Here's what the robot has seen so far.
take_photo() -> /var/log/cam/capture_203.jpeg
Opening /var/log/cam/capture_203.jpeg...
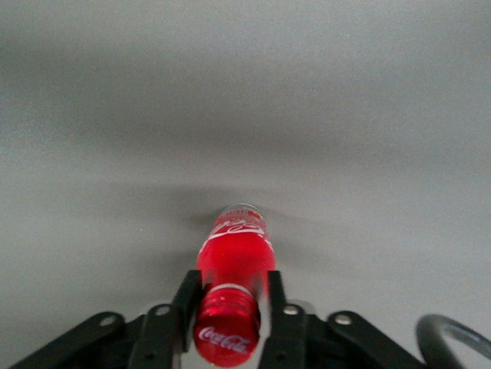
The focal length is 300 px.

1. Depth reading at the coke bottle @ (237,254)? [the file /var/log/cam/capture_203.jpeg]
approx. 16.0 centimeters
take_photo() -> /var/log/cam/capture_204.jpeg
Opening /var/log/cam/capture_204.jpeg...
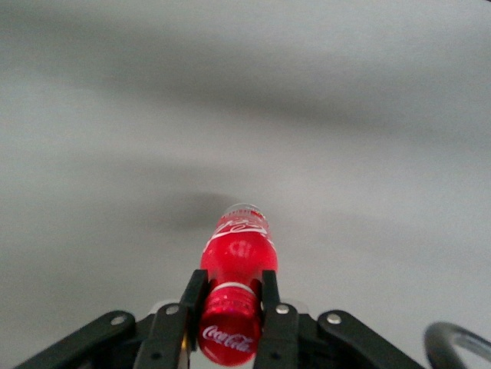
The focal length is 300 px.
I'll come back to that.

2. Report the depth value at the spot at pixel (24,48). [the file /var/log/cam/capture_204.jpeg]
approx. 41.7 centimeters
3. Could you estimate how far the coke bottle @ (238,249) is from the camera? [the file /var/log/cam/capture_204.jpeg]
approx. 15.7 centimeters
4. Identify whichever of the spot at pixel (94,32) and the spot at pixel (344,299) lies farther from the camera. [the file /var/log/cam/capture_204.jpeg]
the spot at pixel (344,299)
